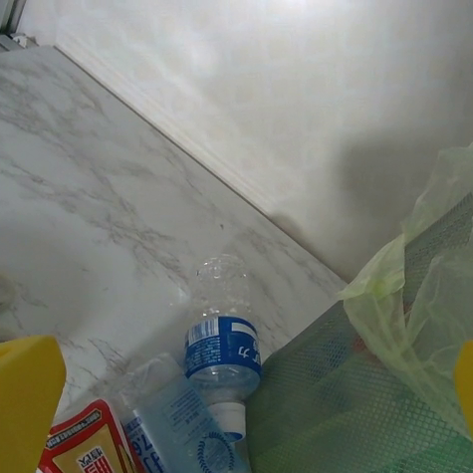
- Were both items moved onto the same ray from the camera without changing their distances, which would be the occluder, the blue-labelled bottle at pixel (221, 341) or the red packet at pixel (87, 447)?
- The red packet
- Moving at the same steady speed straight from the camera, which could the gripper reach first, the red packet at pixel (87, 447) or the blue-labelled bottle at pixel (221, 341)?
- The red packet
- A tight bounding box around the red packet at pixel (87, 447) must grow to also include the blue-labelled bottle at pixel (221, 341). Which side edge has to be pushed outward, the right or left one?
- Right
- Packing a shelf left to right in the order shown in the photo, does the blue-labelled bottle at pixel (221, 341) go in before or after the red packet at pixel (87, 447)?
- After
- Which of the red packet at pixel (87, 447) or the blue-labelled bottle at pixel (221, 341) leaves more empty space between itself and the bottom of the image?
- The blue-labelled bottle
